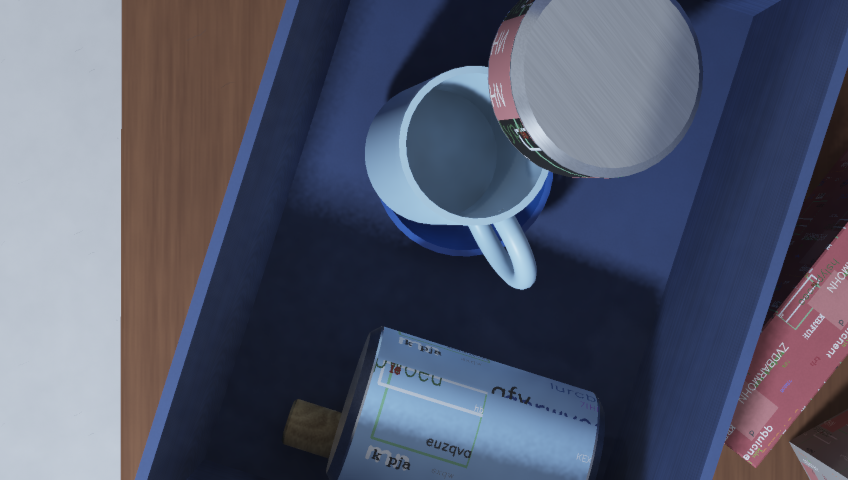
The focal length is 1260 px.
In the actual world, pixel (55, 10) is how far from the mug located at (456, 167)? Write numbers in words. seventy-five centimetres
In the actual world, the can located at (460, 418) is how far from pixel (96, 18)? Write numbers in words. eighty-two centimetres
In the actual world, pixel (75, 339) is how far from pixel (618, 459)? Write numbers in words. seventy-six centimetres
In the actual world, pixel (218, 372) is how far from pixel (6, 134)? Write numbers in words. seventy-five centimetres
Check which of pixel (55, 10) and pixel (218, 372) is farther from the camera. pixel (55, 10)
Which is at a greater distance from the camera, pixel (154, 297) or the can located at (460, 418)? pixel (154, 297)
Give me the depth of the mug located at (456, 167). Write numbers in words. sixty centimetres
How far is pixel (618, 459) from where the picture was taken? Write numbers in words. sixty centimetres
